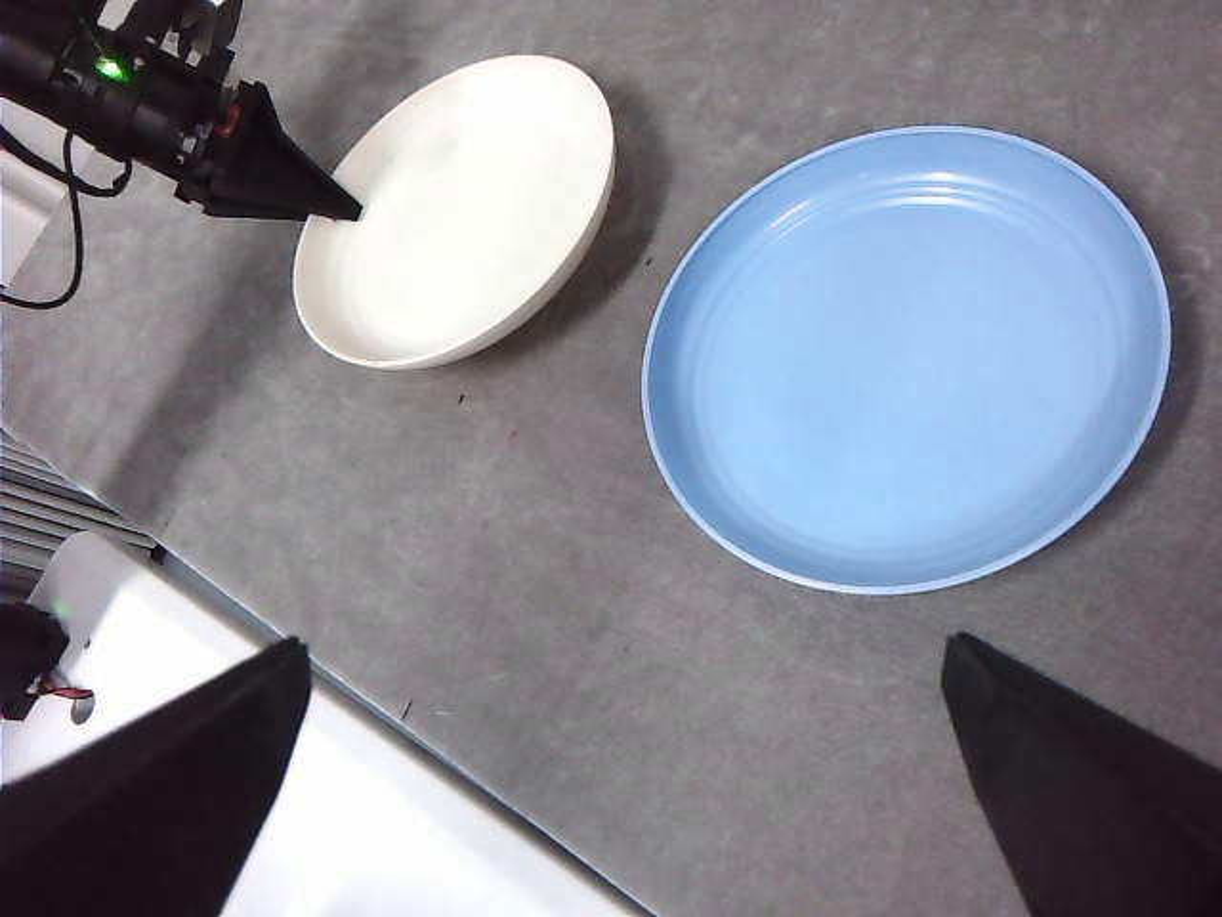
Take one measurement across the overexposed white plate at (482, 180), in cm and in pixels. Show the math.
Real size ≈ 19.9 cm
Edges: (324, 349), (593, 80)
Size in pixels = sqrt((593 - 324)^2 + (349 - 80)^2) = 380 px
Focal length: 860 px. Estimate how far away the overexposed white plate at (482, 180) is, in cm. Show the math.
Depth = focal length * real size / size in pixels = 860 * 19.9 / 380 = 45.0 cm
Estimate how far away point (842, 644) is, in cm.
33.2
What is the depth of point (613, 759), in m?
0.35
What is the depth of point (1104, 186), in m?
0.32
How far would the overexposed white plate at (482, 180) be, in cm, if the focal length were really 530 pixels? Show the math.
Depth = focal length * real size / size in pixels = 530 * 19.9 / 380 = 27.8 cm
